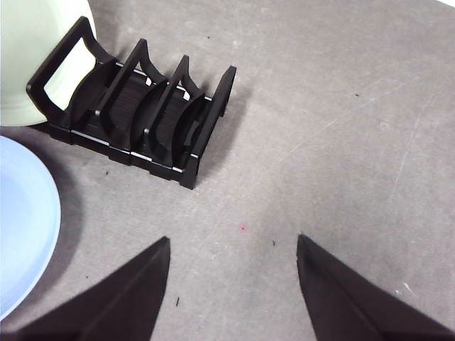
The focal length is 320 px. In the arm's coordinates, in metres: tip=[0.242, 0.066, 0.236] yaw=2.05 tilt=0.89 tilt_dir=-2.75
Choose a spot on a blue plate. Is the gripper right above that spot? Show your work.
Blue plate: pixel (30, 202)
Going straight down, the gripper lands at: (205, 308)
Error right in the picture ≈ -0.173 m
Error up in the picture ≈ 0.088 m
Picture right, in the arm's axes = (cos(yaw), sin(yaw)) = (cos(2.05), sin(2.05)) = (-0.461, 0.887)
Picture up, in the arm's axes = (-sin(yaw), cos(yaw)) = (-0.887, -0.461)
Move = error right · picture right + error up · picture up = -0.173 · (-0.461, 0.887) + 0.088 · (-0.887, -0.461) = (0.002, -0.194) m
Target = tip + move = (0.242, 0.066) + (0.002, -0.194) = (0.244, -0.128) m
Length of the move = √(0.002² + (-0.194)²) = 0.194 m
Lined up (within 0.02 m)? 0.194 ≥ 0.02, so no
